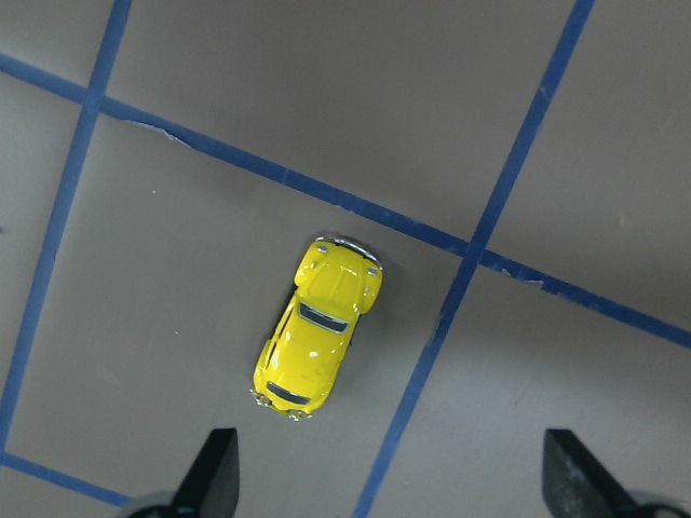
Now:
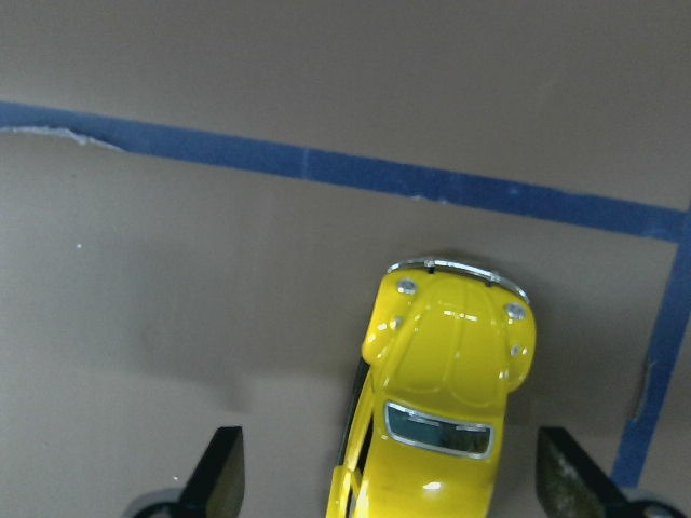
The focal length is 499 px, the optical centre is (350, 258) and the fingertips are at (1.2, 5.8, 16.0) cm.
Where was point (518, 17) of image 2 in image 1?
[405, 126]
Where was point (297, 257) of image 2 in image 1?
[270, 223]
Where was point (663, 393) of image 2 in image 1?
[445, 333]
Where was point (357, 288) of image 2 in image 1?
[298, 245]
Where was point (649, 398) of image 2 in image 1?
[437, 335]
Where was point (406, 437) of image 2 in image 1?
[307, 317]
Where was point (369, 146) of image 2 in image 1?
[319, 174]
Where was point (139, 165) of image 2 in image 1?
[197, 157]
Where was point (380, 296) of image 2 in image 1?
[309, 251]
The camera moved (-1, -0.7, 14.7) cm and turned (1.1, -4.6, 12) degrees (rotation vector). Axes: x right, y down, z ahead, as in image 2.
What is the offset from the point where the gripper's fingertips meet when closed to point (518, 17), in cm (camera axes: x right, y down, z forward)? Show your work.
Match in image 1: (405, 126)
Lens distortion: small
Without the rotation = (405, 126) rotated by (-1.1, 4.6, -12) degrees = (417, 122)
Shift in y = 122 − 17 = 105 px
Pixels from centre = 122 − 258 = -136 px
Depth = (focal length × move down − pixels from centre × move ahead) / shift = (499 × (-0.7) − (-136) × 14.7) / 105 = (-349.3 − (-1999.2)) / 105 = 1649.9 / 105 = 15.7 cm
Right of the camera = (x − centre x) × depth / focal length = (518 − 350) × 15.7 / 499 = 5.3 cm
Down from the camera = (y − centre y) × depth / focal length = (17 − 258) × 15.7 / 499 = -7.6 cm
From the fingertips = (right, down, depth) − fingertips = (5.3, -7.6, 15.7) − (1.2, 5.8, 16.0) = (4.1, -13.4, -0.3) cm
Would the fingertips close on that exact spot? no
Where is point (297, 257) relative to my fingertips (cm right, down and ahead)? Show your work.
Match in image 1: (270, 223)
Lens distortion: small
Without the rotation = (270, 223) rotated by (-1.1, 4.6, -12) degrees = (306, 246)
Shift in y = 246 − 257 = -11 px
Pixels from centre = 246 − 258 = -12 px
Depth = (focal length × move down − pixels from centre × move ahead) / shift = (499 × (-0.7) − (-12) × 14.7) / (-11) = (-349.3 − (-176.4)) / (-11) = -172.9 / (-11) = 15.7 cm
Right of the camera = (x − centre x) × depth / focal length = (297 − 350) × 15.7 / 499 = -1.7 cm
Down from the camera = (y − centre y) × depth / focal length = (257 − 258) × 15.7 / 499 = 0.0 cm
From the fingertips = (right, down, depth) − fingertips = (-1.7, 0.0, 15.7) − (1.2, 5.8, 16.0) = (-2.9, -5.8, -0.3) cm
Would the fingertips close on that exact spot? no
